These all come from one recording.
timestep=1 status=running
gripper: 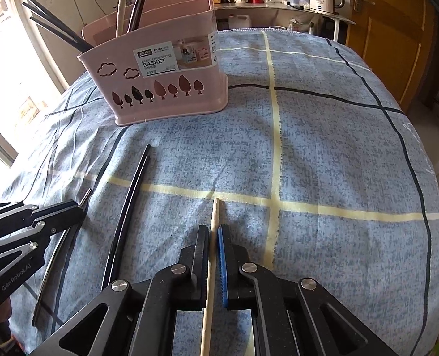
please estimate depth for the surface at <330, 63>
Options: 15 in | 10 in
10 in
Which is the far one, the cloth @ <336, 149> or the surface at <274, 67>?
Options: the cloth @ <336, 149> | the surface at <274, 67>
the surface at <274, 67>
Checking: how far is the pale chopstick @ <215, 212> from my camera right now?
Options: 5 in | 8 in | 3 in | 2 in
5 in
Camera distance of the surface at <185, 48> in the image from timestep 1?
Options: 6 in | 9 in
6 in
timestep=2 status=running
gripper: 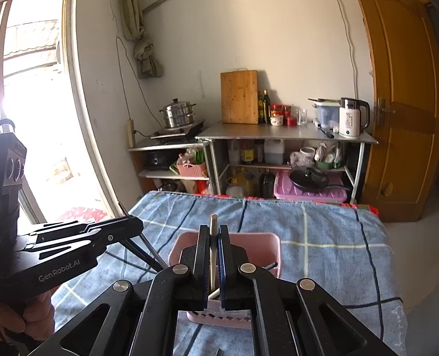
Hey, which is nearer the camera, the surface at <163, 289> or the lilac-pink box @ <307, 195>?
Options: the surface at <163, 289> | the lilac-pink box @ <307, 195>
the surface at <163, 289>
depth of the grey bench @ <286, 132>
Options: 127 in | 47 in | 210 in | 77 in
47 in
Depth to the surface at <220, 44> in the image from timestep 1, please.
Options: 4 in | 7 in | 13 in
13 in
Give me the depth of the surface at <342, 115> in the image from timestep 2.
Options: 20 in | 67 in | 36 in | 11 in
36 in
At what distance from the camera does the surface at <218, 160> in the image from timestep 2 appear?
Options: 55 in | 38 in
55 in
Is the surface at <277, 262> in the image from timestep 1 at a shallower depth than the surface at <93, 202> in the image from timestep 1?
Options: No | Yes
Yes
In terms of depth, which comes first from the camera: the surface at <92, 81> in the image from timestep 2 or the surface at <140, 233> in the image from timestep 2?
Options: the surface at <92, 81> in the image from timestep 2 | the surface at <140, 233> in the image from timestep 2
the surface at <140, 233> in the image from timestep 2
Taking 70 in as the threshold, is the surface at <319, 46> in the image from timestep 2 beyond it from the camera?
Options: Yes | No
No
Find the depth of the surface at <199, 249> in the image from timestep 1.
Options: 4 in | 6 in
4 in
